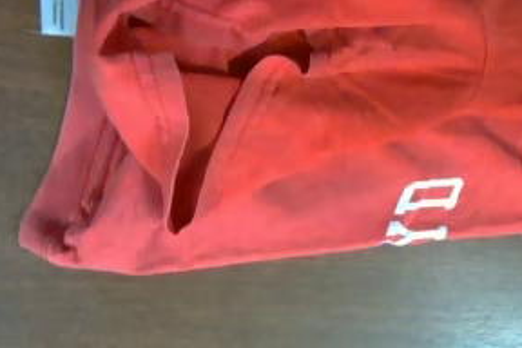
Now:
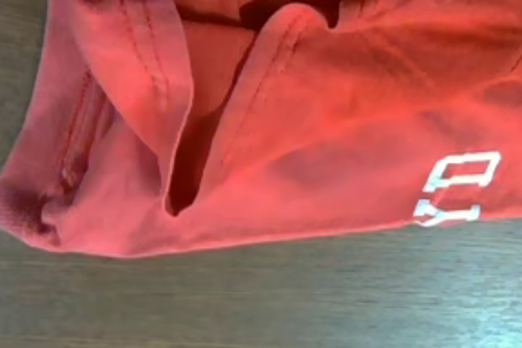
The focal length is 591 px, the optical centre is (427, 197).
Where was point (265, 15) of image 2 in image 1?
[249, 66]
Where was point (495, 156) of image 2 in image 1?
[458, 182]
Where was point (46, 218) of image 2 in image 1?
[68, 240]
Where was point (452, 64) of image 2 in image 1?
[412, 102]
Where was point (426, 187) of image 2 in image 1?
[397, 210]
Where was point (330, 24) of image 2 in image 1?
[303, 71]
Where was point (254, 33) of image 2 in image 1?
[240, 81]
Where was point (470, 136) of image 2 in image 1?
[433, 164]
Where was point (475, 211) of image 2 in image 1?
[443, 231]
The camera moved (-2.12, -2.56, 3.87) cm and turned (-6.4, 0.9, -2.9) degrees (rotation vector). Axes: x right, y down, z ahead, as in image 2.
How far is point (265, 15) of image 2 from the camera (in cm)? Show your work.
In image 1: (249, 66)
Lens distortion: small
With the camera's turn undone = (249, 66) rotated by (6.4, -0.9, 2.9) degrees = (242, -16)
Disparity in y = -16 − 15 = -31 px
Pixels from centre = -16 − 197 = -213 px
Depth = (focal length × move down − pixels from centre × move ahead) / disparity = (591 × (-2.56) − (-213) × 3.87) / (-31) = (-1512.96 − (-824.31)) / (-31) = -688.65 / (-31) = 22.2 cm
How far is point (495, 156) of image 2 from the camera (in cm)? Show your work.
In image 1: (458, 182)
Lens distortion: small
With the camera's turn undone = (458, 182) rotated by (6.4, -0.9, 2.9) degrees = (451, 117)
Disparity in x = 451 − 495 = -44 px
Pixels from centre = 451 − 427 = 24 px
Depth = (focal length × move right − pixels from centre × move ahead) / disparity = (591 × (-2.12) − 24 × 3.87) / (-44) = (-1252.92 − 92.88) / (-44) = -1345.8 / (-44) = 30.6 cm
